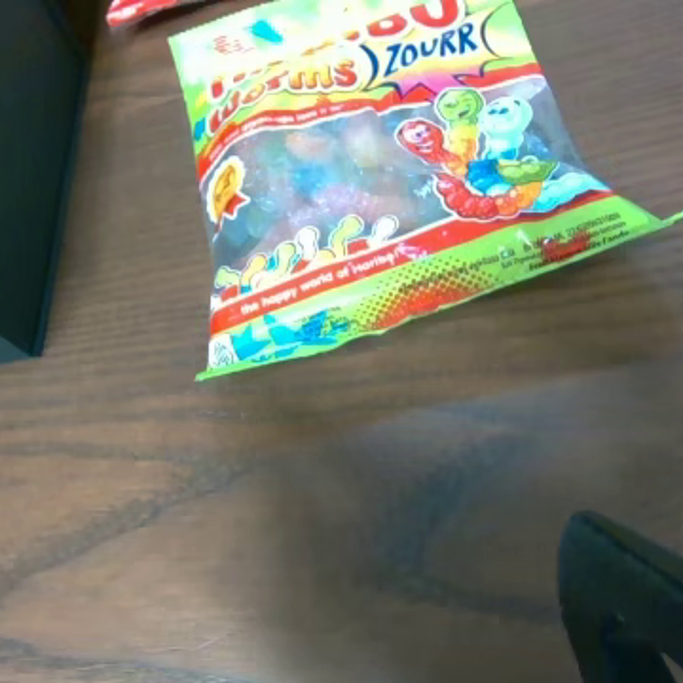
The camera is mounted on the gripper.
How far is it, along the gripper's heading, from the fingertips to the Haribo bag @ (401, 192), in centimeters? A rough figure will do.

The remaining forward travel before the fingers are even with the Haribo bag @ (401, 192) is 13 centimeters.

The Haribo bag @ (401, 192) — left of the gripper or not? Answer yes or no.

no

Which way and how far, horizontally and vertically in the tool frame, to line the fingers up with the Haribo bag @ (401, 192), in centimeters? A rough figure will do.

To center the Haribo bag @ (401, 192) on the tool axis, the gripper moves 5 centimeters right and 3 centimeters up.

